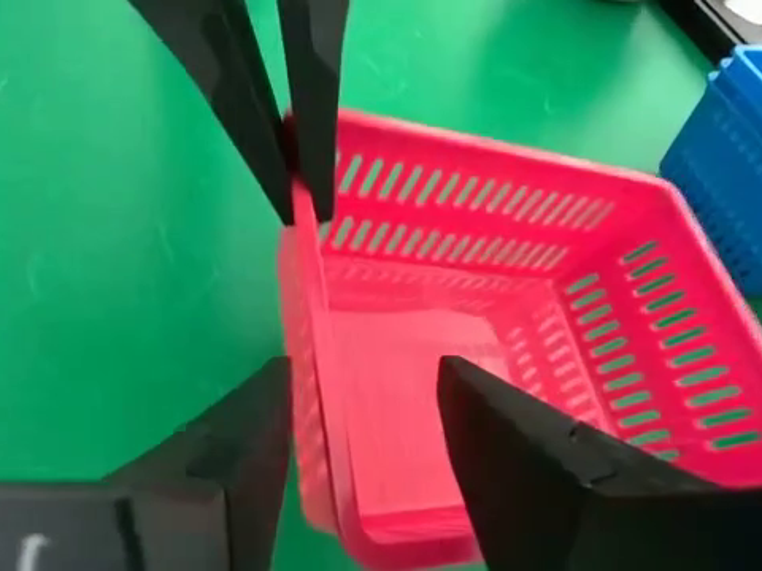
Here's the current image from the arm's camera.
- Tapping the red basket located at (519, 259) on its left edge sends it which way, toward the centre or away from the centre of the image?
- Away from the centre.
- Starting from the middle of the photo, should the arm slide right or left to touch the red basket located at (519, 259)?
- Right.
